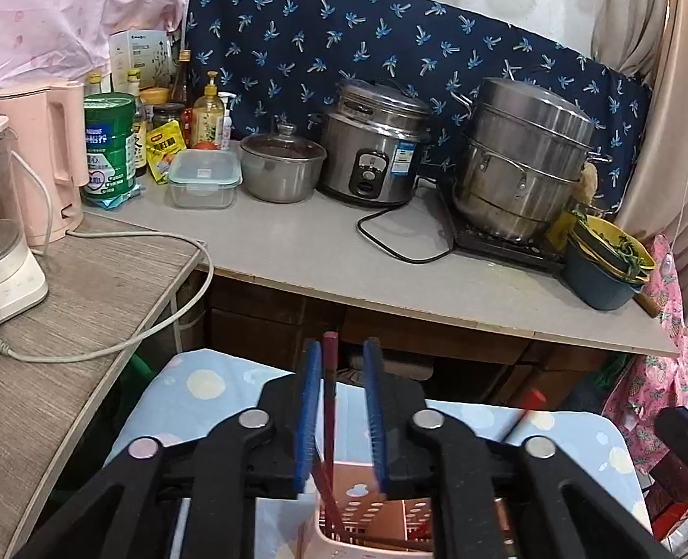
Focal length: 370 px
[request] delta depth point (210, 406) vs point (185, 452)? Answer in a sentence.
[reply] Relative to point (185, 452), point (210, 406) is further back by 0.316 m.
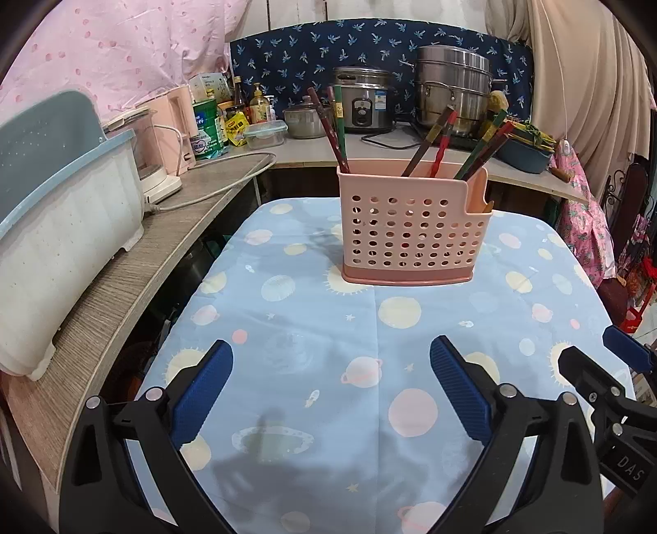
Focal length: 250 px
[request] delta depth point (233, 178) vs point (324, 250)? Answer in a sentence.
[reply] Relative to point (324, 250), point (233, 178) is further back by 0.106 m.
